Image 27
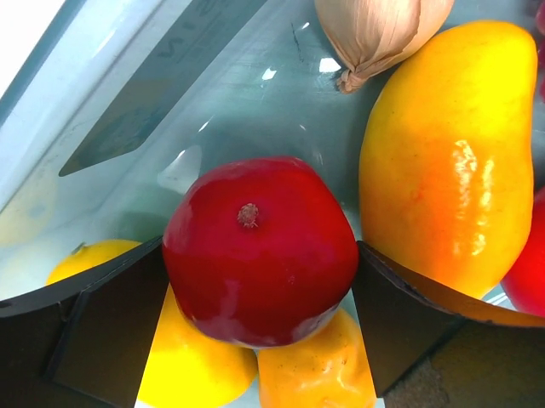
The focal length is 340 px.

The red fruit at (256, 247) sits ten centimetres from the camera.
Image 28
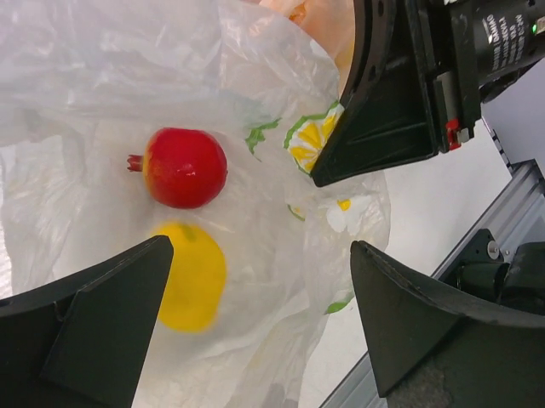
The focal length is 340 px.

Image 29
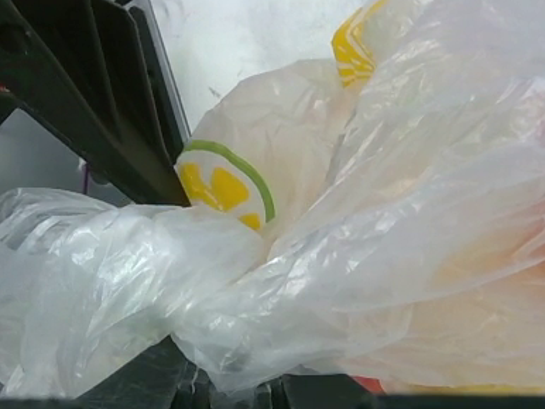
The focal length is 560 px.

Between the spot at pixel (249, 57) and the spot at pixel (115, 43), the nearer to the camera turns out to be the spot at pixel (115, 43).
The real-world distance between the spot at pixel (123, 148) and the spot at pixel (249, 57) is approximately twenty-nine centimetres.
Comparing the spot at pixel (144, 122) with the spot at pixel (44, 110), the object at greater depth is the spot at pixel (144, 122).
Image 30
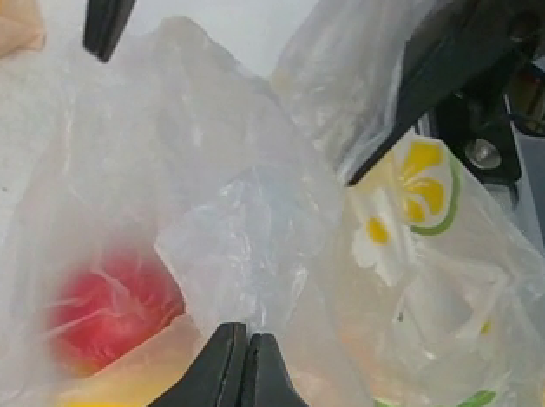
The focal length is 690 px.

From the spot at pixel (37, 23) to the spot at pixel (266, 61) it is seventeen centimetres.
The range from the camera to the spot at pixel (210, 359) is twelve centimetres.
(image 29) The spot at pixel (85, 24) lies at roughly eighteen centimetres from the camera.
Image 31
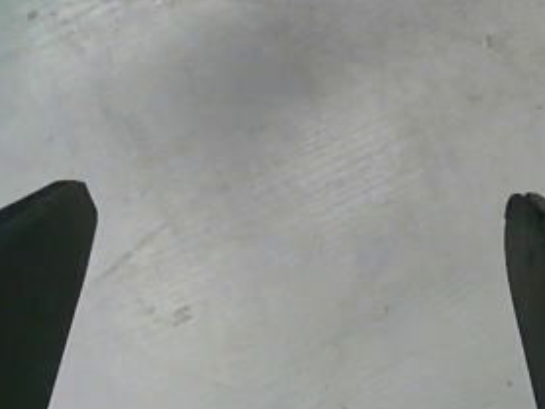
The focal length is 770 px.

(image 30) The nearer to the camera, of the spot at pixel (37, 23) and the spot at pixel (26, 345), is the spot at pixel (26, 345).
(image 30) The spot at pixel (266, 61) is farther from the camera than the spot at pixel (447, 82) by thirty-three centimetres.
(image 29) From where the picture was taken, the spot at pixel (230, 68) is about forty-six centimetres away.
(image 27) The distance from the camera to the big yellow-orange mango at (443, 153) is eleven centimetres.
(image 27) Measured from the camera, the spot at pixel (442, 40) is eleven centimetres away.
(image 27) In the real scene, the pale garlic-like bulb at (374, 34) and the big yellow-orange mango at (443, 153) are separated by four centimetres, point to point.
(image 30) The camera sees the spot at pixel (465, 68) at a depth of twenty centimetres.
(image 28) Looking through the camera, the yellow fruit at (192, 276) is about thirty-two centimetres away.
